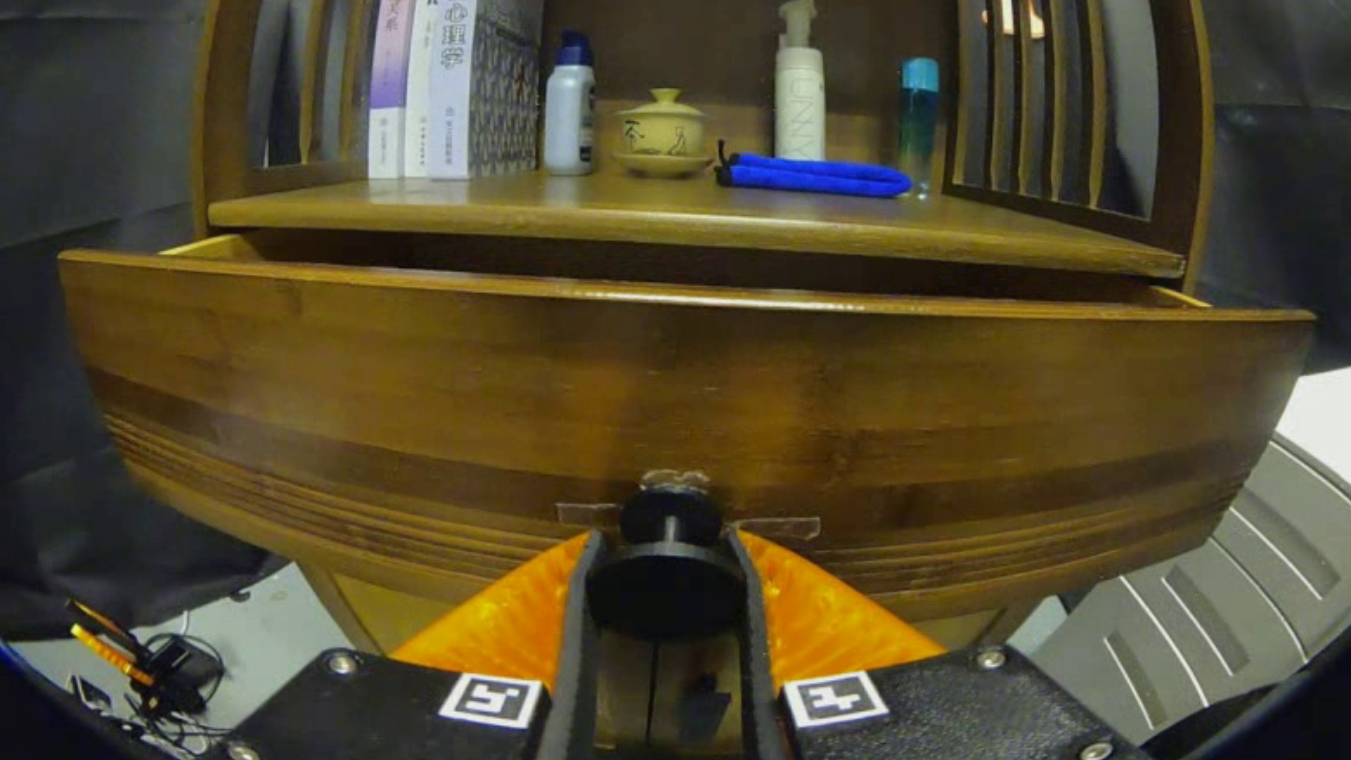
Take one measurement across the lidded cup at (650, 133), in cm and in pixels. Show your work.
True size ≈ 6.9 cm
Opposite edges: (619, 133), (705, 133)
Apparent size = 705 - 619 = 86 px
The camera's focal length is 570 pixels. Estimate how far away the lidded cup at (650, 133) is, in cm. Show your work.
Distance from the camera = focal length * true size / apparent size = 570 * 6.9 / 86 = 45.7 cm
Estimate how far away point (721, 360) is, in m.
0.133
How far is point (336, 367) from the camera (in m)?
0.141
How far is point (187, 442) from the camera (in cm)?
15.6
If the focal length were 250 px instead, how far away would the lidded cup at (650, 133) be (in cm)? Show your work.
Distance from the camera = focal length * true size / apparent size = 250 * 6.9 / 86 = 20.1 cm
